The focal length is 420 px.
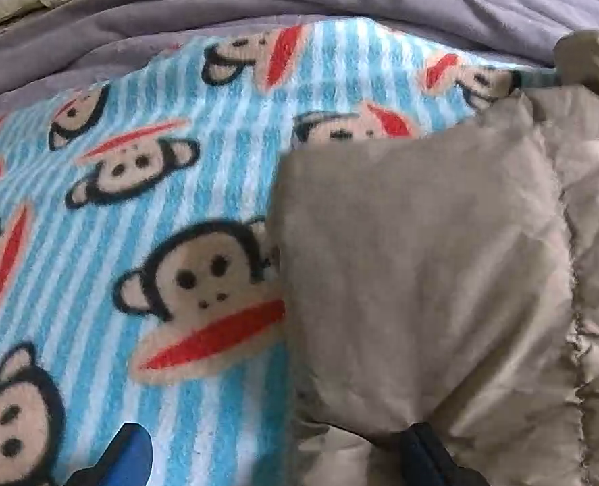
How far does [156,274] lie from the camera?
188mm

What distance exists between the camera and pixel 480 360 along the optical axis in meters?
0.12

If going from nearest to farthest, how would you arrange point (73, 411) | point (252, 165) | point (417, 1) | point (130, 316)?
point (73, 411) < point (130, 316) < point (252, 165) < point (417, 1)

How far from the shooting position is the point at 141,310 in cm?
17.6

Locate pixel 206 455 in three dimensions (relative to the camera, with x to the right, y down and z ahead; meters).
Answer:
(-0.033, 0.076, 0.134)

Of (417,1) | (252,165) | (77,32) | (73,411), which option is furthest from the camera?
(77,32)

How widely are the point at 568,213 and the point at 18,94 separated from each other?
0.52 m

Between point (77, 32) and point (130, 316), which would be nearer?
point (130, 316)

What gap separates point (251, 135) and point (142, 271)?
0.350 ft

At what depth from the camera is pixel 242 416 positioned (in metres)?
0.14

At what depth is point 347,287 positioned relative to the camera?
0.14 meters

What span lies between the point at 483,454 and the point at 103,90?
1.171 ft

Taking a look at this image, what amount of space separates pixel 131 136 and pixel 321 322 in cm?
20.0

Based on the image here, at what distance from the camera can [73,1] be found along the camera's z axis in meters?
0.44

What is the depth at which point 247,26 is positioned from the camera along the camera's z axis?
369 millimetres

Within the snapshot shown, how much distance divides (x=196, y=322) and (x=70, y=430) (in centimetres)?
7.2

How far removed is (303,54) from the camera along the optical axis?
0.28 metres

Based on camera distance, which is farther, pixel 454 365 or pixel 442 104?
pixel 442 104

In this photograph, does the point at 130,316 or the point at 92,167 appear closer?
the point at 130,316

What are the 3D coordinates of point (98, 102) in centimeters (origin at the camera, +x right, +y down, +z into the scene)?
(-15.9, -12.1, 30.0)

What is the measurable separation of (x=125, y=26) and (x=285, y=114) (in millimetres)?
284

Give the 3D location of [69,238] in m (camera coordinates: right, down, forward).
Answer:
(-0.128, -0.007, 0.210)

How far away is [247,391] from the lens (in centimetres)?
15.0
